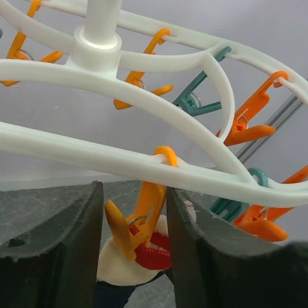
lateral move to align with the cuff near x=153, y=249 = Right: 1.0 centimetres.
